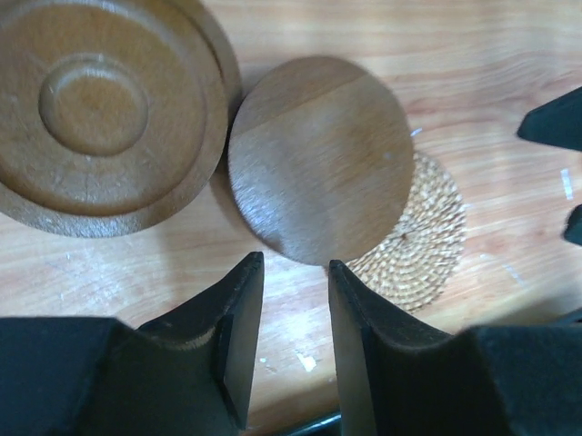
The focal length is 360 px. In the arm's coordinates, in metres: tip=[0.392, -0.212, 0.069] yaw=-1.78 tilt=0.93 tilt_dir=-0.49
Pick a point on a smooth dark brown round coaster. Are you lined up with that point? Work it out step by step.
Smooth dark brown round coaster: at (320, 147)
Spot straight below the gripper: (273, 258)
Offset right in the picture ~ 0.023 m
Offset up in the picture ~ 0.057 m
Picture right, in the arm's axes = (cos(yaw), sin(yaw)) = (cos(-1.78), sin(-1.78)) = (-0.208, -0.978)
Picture up, in the arm's axes = (-sin(yaw), cos(yaw)) = (0.978, -0.208)
Move = offset right * picture right + offset up * picture up = 0.023 * (-0.208, -0.978) + 0.057 * (0.978, -0.208) = (0.051, -0.034) m
Target = tip + move = (0.392, -0.212) + (0.051, -0.034) = (0.443, -0.246) m
Length of the move = sqrt(0.051**2 + (-0.034)**2) = 0.061 m
Lined up (within 0.02 m)? 0.061 >= 0.02, so no
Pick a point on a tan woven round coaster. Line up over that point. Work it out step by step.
Tan woven round coaster: at (409, 267)
Spot straight below the gripper: (273, 258)
Offset right in the picture ~ 0.101 m
Offset up in the picture ~ -0.009 m
Picture right, in the arm's axes = (cos(yaw), sin(yaw)) = (cos(-1.78), sin(-1.78)) = (-0.208, -0.978)
Picture up, in the arm's axes = (-sin(yaw), cos(yaw)) = (0.978, -0.208)
Move = offset right * picture right + offset up * picture up = 0.101 * (-0.208, -0.978) + (-0.009) * (0.978, -0.208) = (-0.030, -0.097) m
Target = tip + move = (0.392, -0.212) + (-0.030, -0.097) = (0.362, -0.309) m
Length of the move = sqrt((-0.030)**2 + (-0.097)**2) = 0.102 m
Lined up before the move (within 0.02 m)? 0.102 >= 0.02, so no
